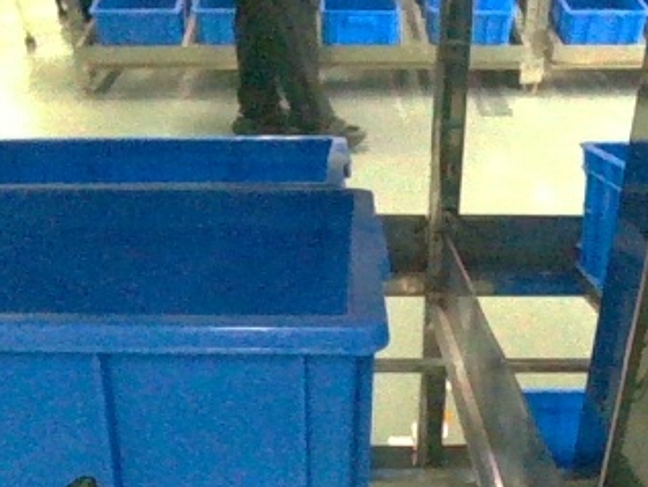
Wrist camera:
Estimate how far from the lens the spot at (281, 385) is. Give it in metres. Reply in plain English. From the lens, the spot at (281, 385) is about 0.408 m away.
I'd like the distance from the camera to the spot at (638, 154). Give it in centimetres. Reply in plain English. The depth of the spot at (638, 154) is 28.2 cm.
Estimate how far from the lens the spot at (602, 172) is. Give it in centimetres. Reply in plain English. The spot at (602, 172) appears at a camera distance of 99.2 cm.
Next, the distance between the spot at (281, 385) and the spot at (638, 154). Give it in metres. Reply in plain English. The actual distance between the spot at (281, 385) and the spot at (638, 154) is close to 0.208 m.
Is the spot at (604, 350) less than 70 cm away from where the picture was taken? Yes
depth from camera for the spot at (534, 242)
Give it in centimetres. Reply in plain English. In camera coordinates, the spot at (534, 242) has a depth of 108.5 cm.
